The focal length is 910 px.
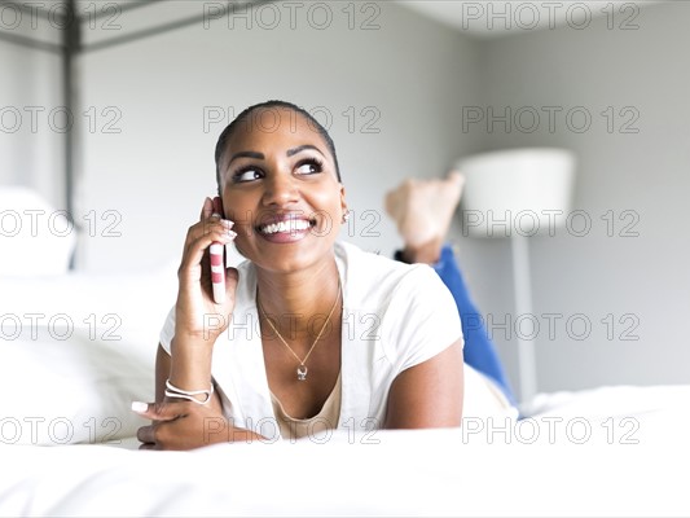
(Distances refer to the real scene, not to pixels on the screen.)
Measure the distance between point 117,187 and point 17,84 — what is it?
310 mm

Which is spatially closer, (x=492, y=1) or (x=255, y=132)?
(x=255, y=132)

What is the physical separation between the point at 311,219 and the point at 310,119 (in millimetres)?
130

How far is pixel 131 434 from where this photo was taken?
1262 millimetres

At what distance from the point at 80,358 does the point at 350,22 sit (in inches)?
82.5

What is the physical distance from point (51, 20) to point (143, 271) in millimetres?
777

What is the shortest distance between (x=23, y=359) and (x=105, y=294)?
0.29 metres

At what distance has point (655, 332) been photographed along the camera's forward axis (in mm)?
3324

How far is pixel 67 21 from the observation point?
6.67 ft

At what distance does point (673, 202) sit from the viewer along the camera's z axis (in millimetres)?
3362

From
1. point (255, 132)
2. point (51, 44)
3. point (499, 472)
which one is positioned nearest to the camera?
point (499, 472)

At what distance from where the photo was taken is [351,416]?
1052mm

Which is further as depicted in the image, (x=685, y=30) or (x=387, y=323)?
(x=685, y=30)

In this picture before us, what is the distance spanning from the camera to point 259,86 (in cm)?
241

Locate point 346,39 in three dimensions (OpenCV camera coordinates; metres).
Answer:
(0.00, -0.73, 3.03)

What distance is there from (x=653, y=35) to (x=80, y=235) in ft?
7.83

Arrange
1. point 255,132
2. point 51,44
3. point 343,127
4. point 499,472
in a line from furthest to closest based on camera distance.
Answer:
point 343,127 > point 51,44 > point 255,132 > point 499,472

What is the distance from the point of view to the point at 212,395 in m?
1.09

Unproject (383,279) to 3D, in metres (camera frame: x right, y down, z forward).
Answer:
(0.05, 0.02, 1.12)

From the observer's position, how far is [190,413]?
1020 millimetres

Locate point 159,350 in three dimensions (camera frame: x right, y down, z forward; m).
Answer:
(-0.24, 0.12, 1.16)

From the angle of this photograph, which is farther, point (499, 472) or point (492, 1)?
point (492, 1)

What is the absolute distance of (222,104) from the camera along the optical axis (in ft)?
7.51
